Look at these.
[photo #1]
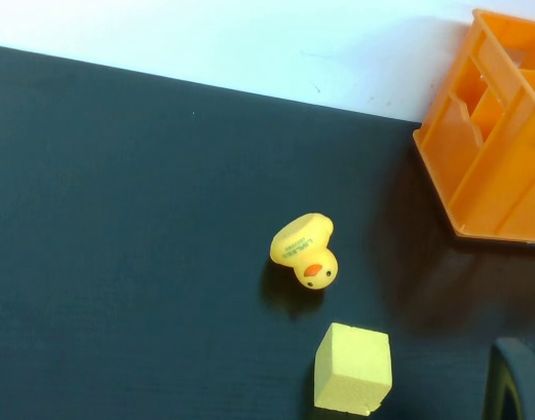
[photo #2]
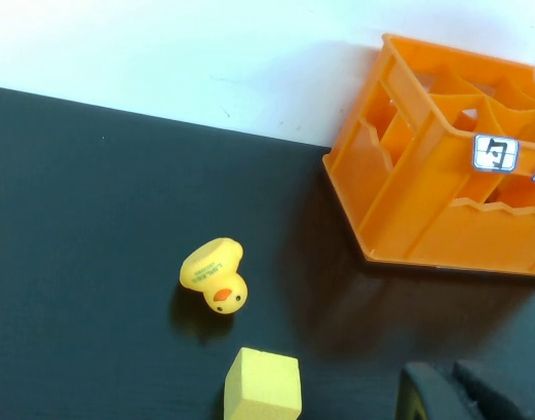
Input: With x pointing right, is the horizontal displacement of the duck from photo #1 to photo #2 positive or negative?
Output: Negative.
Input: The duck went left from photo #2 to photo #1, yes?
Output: No.
